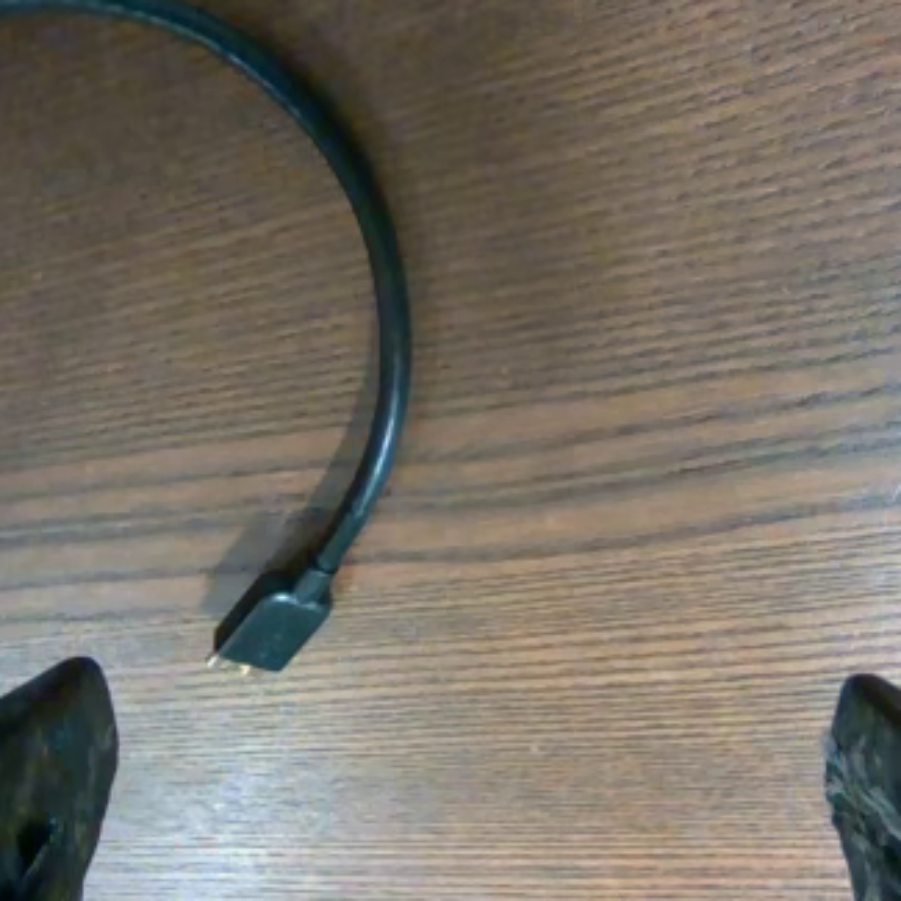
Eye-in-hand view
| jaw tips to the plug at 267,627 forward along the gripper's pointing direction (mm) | 72 |
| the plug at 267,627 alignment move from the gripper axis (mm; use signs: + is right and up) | [-42, -45] |
